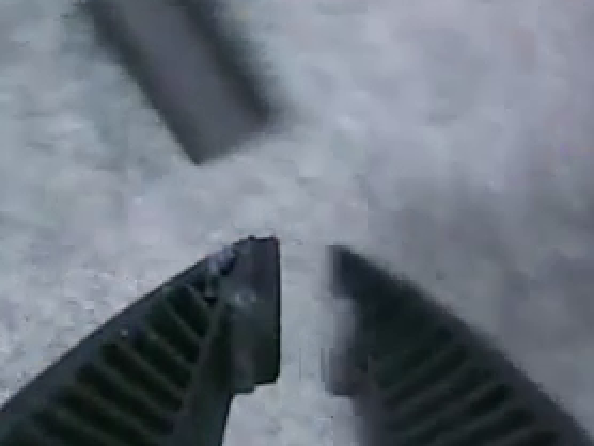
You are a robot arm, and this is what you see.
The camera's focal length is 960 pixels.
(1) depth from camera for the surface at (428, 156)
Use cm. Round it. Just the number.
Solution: 19
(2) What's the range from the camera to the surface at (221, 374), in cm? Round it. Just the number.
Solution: 12
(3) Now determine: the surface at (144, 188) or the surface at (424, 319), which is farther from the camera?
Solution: surface at (144, 188)
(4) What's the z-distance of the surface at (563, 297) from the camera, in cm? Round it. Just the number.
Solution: 20
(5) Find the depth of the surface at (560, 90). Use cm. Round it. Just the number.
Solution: 19
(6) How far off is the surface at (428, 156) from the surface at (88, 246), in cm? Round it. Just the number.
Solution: 7
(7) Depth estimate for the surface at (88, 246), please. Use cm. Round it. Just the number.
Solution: 18
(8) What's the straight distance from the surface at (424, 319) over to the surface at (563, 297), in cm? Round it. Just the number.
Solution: 10
